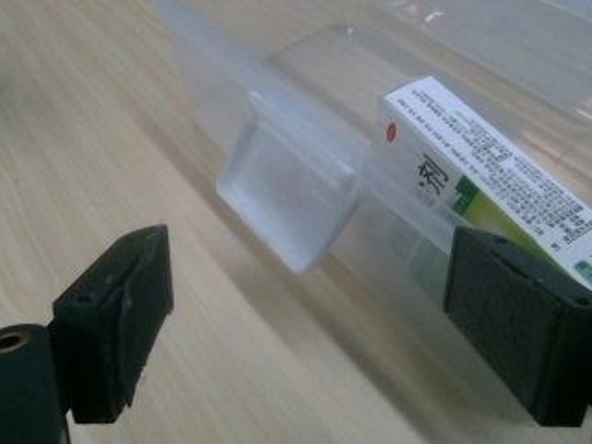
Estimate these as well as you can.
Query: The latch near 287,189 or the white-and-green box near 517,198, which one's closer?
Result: The white-and-green box
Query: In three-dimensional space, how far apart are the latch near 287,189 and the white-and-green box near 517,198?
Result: 8.9 cm
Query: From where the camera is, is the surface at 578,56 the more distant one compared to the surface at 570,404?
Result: Yep
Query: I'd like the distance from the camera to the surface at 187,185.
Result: 27.2 cm
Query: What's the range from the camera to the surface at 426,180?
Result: 17.4 cm
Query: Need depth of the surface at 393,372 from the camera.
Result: 21.0 cm
